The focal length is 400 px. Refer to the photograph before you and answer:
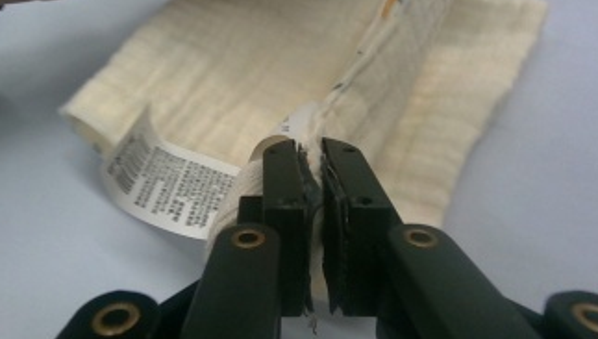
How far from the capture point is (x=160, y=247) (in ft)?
0.472

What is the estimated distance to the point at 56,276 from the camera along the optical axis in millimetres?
145

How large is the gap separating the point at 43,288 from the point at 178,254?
0.175ft

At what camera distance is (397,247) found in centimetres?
6.7

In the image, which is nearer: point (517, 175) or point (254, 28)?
point (517, 175)

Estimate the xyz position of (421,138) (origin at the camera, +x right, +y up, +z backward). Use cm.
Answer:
(4.1, 1.1, -13.9)

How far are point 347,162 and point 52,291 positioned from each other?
0.121 meters

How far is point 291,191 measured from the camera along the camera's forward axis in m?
0.082

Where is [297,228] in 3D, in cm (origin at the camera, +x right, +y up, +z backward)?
(0.0, -1.1, -7.7)

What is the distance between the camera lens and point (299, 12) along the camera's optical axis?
0.624 feet

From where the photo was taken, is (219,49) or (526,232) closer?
(526,232)

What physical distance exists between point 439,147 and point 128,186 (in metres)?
0.113

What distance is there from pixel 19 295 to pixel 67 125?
0.257 ft

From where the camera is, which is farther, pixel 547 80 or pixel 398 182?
pixel 547 80

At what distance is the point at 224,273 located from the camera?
0.061m

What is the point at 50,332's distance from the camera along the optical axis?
0.443 feet

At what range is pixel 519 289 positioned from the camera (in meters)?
0.122

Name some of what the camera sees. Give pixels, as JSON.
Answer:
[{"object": "care label", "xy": [160, 182]}]
